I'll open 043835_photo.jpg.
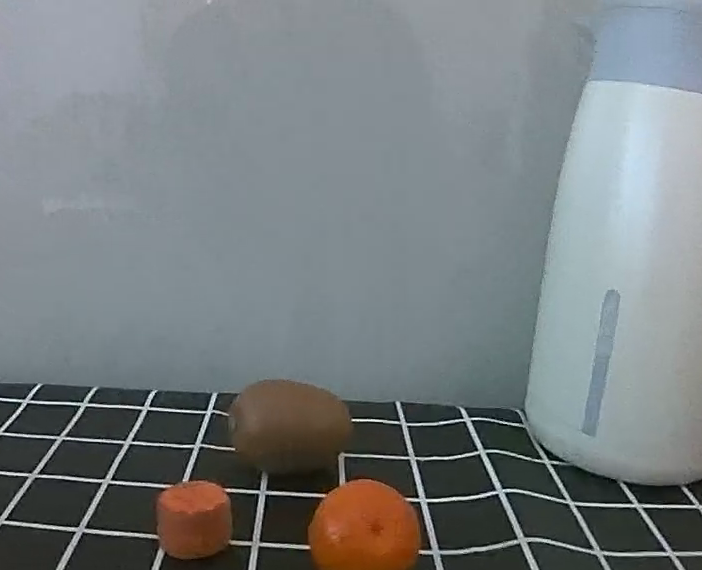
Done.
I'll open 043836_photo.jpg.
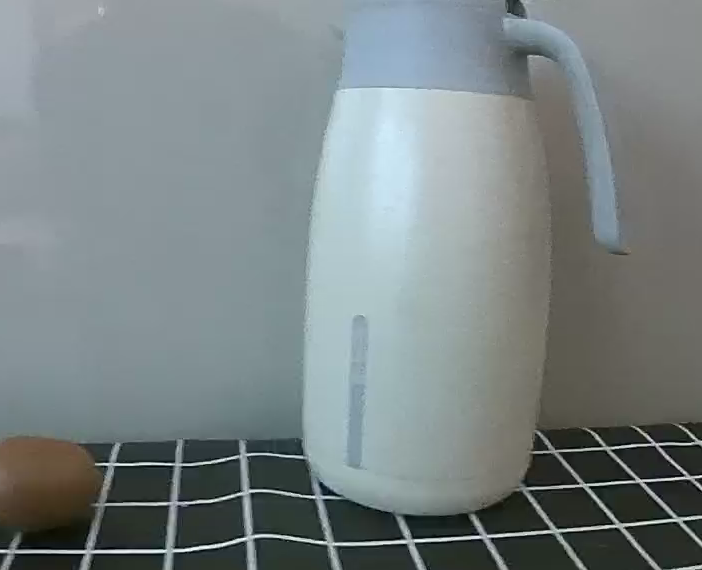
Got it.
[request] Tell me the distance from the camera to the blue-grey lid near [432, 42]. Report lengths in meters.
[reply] Close to 0.333 m.
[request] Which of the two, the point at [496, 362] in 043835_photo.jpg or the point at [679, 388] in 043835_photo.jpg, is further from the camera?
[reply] The point at [496, 362] in 043835_photo.jpg, it's more distant.
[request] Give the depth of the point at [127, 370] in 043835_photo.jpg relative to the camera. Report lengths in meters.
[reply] I'd say 0.490 m.
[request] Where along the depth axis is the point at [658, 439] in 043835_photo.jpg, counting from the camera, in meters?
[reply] I'd estimate 0.366 m.
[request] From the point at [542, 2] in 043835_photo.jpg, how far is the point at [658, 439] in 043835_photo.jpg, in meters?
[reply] Roughly 0.281 m.
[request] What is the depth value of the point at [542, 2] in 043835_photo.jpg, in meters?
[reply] Its depth is about 0.456 m.
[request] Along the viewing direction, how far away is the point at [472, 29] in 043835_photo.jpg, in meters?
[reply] Maybe 0.459 m.
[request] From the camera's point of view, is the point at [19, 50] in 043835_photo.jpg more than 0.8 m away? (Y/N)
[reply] N
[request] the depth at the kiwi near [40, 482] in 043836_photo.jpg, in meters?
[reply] It's 0.320 m away.
